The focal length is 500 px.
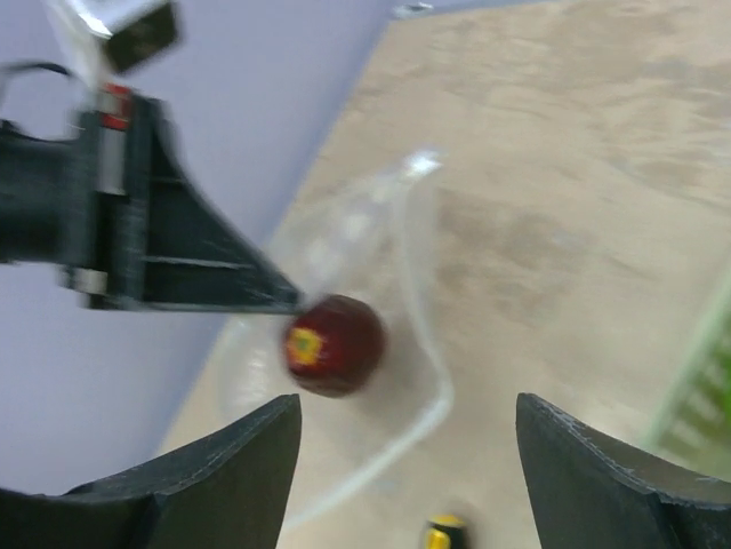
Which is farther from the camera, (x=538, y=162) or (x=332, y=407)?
(x=332, y=407)

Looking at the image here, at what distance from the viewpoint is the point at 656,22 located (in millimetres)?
366

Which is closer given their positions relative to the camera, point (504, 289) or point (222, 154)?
point (504, 289)

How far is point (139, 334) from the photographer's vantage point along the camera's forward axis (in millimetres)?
598

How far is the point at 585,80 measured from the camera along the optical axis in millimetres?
391

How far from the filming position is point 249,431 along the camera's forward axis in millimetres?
105

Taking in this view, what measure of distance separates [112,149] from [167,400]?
1.572 feet

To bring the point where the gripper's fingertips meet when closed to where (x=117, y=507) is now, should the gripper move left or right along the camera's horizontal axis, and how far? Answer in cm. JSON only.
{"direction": "left", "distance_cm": 3.9}

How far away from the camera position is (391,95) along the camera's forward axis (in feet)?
1.877

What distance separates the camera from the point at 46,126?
1.617ft

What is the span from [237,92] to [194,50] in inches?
2.30

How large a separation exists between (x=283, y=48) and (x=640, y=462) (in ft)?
1.999

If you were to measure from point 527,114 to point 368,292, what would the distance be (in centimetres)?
21.4

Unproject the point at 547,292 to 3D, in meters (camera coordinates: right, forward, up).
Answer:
(0.130, 0.344, -0.013)

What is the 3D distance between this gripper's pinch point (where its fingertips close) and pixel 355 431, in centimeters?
28.9

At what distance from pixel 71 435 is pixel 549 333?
544mm

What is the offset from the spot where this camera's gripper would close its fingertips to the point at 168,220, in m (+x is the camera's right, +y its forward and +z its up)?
(-0.105, 0.102, 0.064)

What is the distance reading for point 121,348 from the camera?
1.937 ft

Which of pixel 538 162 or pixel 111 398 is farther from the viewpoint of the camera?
pixel 111 398

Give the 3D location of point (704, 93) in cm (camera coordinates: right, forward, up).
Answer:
(23.2, 31.9, 12.5)

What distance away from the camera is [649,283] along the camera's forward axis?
0.298m

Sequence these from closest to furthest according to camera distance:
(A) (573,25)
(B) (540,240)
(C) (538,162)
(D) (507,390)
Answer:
(D) (507,390) → (B) (540,240) → (C) (538,162) → (A) (573,25)

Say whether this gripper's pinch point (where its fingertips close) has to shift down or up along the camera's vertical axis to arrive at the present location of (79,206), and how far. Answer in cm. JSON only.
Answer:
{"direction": "up", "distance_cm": 6.6}

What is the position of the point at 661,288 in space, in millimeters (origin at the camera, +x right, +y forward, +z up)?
(184, 291, -9)

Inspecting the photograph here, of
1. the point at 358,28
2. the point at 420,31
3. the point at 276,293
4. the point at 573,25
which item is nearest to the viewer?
the point at 276,293

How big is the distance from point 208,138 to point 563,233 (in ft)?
1.348

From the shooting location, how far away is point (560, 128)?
15.38 inches
